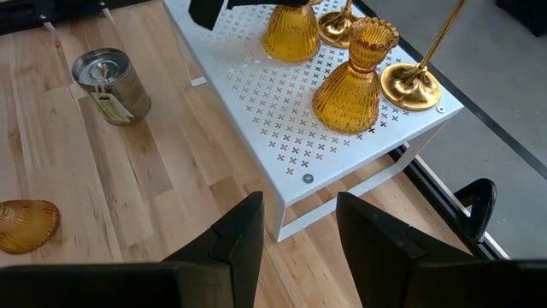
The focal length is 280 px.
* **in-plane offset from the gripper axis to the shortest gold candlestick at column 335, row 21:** right by 6 cm, then up by 9 cm
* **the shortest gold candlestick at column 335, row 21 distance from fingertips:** 30 cm
